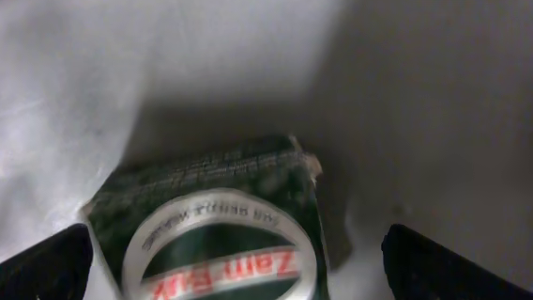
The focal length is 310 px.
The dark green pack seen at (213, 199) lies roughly 0.9 inches from the fingertips.
